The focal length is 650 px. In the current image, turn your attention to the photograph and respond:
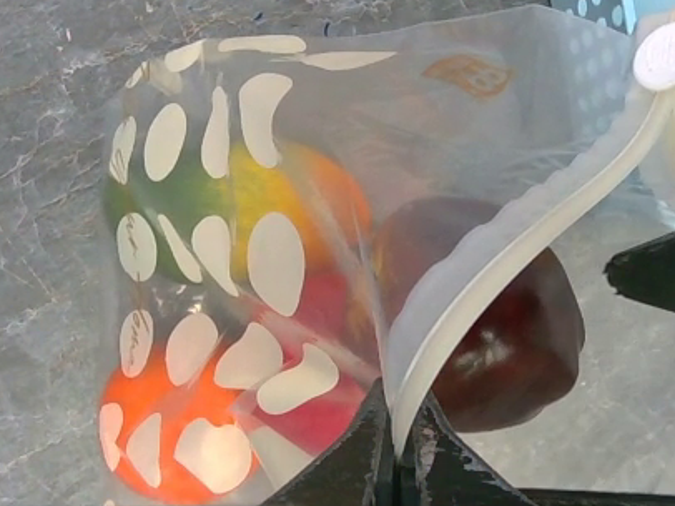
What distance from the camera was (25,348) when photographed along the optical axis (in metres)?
0.33

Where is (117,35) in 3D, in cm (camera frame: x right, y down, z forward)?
(-10.5, -10.4, 33.3)

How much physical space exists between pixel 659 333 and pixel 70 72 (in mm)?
346

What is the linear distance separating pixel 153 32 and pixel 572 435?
0.31 m

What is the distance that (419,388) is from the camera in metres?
0.12

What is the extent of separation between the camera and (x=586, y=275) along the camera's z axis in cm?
36.2

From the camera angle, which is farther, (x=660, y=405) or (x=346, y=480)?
(x=660, y=405)

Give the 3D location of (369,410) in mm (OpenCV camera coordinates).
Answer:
(6, 29, 120)

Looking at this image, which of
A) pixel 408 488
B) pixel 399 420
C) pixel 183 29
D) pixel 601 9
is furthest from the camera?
pixel 183 29

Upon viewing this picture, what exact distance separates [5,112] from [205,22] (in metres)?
0.10

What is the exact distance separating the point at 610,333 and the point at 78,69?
0.31 m

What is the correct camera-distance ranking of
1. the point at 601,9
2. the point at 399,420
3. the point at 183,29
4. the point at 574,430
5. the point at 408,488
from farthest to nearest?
1. the point at 574,430
2. the point at 183,29
3. the point at 601,9
4. the point at 399,420
5. the point at 408,488

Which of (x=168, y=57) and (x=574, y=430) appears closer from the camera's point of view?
(x=168, y=57)

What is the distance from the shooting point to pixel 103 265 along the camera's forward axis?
331 mm

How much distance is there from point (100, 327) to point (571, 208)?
0.866 feet

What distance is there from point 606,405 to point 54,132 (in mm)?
328

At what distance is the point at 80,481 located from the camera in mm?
330

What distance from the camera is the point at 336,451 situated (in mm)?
99

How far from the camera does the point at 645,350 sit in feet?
1.20

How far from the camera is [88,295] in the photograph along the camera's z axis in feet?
1.08

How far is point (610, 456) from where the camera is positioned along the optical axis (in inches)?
14.30

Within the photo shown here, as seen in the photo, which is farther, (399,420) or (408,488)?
(399,420)

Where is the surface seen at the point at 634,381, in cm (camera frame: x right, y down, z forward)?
(17.6, 7.6, 36.5)
